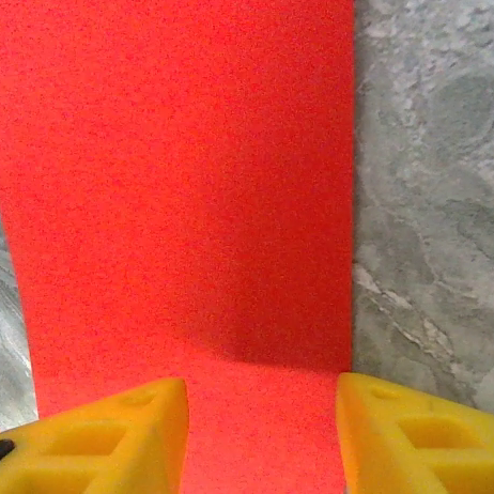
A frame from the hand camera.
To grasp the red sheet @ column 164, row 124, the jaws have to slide left.
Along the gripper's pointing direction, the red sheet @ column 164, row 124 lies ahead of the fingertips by 26 mm.
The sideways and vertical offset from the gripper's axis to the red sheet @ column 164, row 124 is 22 mm left and 55 mm up.
